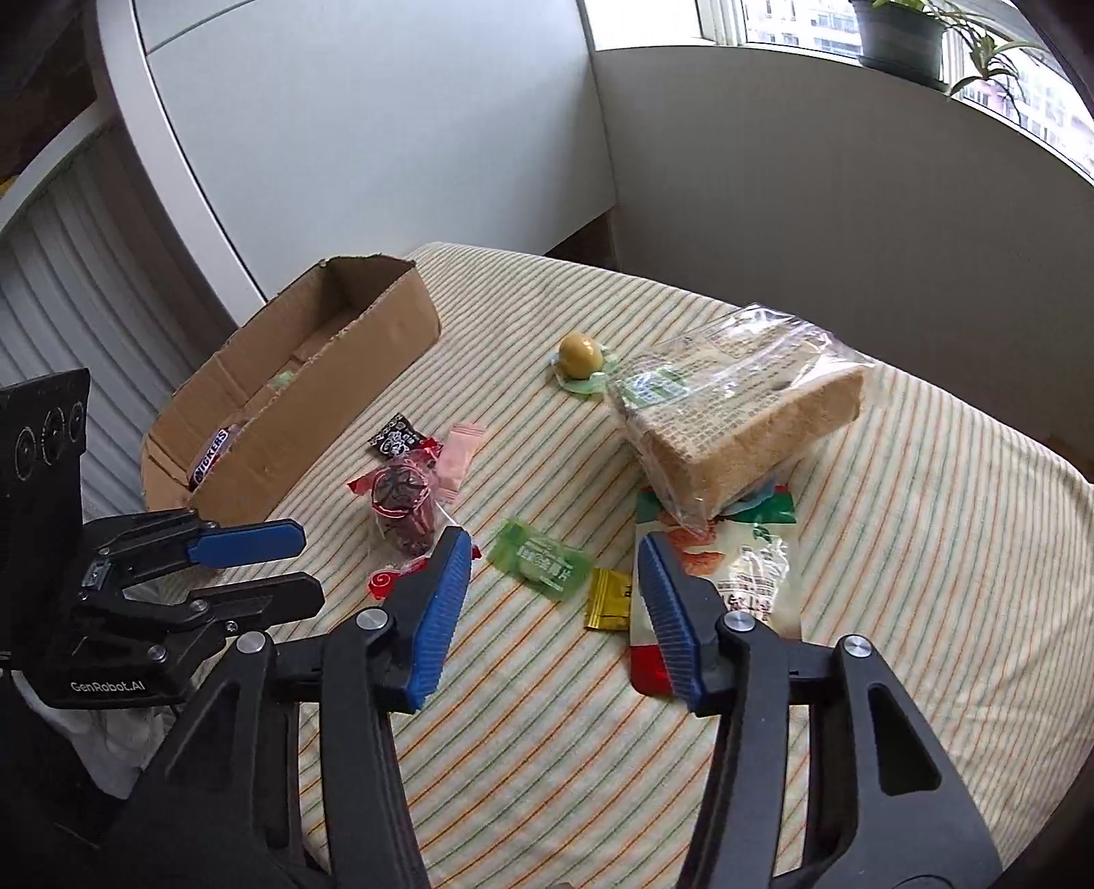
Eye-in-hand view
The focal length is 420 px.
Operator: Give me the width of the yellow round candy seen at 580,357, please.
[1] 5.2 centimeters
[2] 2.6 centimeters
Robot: [2]
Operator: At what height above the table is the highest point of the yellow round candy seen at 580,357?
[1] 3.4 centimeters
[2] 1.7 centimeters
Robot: [2]
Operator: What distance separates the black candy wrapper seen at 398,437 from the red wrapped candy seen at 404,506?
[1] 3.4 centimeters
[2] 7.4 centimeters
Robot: [2]
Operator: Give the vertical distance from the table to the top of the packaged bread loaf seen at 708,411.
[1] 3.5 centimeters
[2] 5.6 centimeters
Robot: [2]
